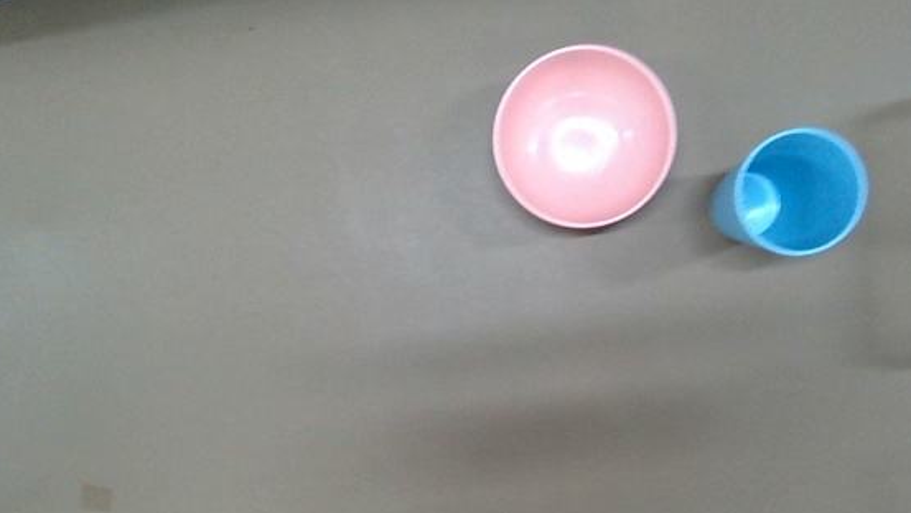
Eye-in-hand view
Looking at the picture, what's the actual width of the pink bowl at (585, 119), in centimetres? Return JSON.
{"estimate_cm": 13.8}
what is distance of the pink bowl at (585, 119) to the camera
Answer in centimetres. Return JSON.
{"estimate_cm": 51.5}
